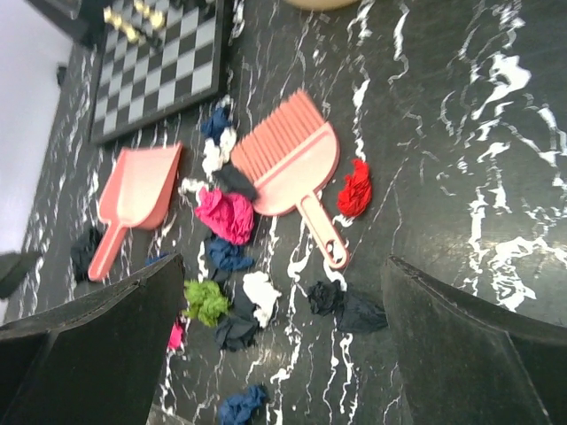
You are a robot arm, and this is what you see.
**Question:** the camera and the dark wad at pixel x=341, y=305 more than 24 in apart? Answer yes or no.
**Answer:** No

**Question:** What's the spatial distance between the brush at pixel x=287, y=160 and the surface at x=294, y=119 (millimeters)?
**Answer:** The distance is about 46 mm.

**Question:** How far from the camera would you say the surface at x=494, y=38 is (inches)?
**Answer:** That's 11.3 in.

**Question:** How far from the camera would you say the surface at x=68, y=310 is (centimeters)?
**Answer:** 8.6 cm or so.

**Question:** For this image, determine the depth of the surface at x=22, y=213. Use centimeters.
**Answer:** It's roughly 75.1 cm from the lens.

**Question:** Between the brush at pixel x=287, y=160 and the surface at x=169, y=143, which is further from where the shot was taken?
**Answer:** That would be the surface at x=169, y=143.

